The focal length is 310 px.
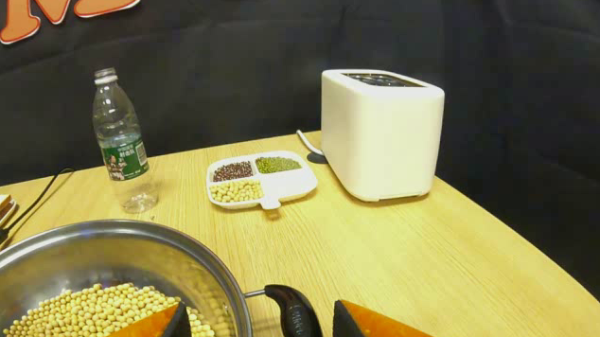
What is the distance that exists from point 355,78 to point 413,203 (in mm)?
205

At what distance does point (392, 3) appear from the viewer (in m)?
0.649

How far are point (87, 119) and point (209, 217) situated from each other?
0.450 m

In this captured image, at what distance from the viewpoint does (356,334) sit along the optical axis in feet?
0.363

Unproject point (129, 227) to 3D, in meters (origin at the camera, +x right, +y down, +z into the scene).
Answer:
(-0.149, 0.059, 0.232)

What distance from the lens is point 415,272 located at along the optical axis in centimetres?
26.8

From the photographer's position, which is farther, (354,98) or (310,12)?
(310,12)

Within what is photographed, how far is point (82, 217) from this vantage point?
376 mm

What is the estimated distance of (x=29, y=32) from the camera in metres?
0.403

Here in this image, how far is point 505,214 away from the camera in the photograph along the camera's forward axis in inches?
25.79

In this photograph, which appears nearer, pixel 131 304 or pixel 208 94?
pixel 131 304

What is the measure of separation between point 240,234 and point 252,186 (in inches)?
3.87

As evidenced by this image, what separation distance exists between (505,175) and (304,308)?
0.727 metres

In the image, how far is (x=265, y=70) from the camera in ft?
2.142

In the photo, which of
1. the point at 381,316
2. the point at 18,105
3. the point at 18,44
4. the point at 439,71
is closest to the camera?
the point at 381,316

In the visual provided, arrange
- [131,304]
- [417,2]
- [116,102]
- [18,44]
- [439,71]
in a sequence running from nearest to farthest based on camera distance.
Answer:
[131,304] → [116,102] → [18,44] → [417,2] → [439,71]

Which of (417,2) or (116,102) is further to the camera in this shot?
(417,2)

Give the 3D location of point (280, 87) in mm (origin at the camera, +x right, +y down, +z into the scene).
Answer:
(-41, -213, 681)

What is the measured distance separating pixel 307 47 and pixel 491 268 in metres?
0.617

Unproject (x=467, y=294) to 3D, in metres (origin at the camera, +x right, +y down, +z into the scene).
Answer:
(0.163, 0.130, 0.231)

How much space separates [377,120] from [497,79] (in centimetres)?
51.8

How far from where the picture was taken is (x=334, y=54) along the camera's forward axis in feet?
2.240

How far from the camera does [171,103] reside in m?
0.615
